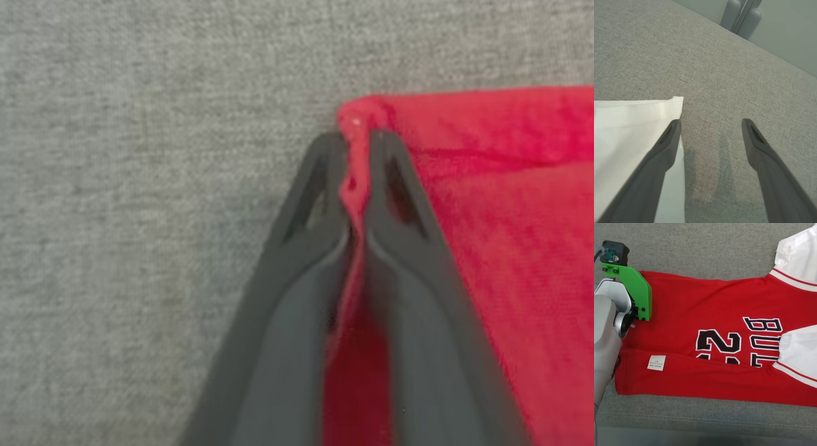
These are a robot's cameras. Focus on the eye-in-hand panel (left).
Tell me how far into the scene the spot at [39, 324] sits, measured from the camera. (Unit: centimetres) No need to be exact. Seen from the camera, the spot at [39, 324] lies at a depth of 10 cm.
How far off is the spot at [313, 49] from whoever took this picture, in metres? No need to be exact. The distance from the camera to the spot at [313, 49] is 0.10 m.
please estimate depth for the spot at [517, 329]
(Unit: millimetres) Measured from the camera, the spot at [517, 329] is 92 mm away.
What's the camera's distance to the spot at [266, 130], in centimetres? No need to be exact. The spot at [266, 130] is at a depth of 10 cm.
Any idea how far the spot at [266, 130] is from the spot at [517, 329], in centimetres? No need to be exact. Straight-line distance, the spot at [266, 130] to the spot at [517, 329]: 5 cm.
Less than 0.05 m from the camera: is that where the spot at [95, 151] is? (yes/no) no
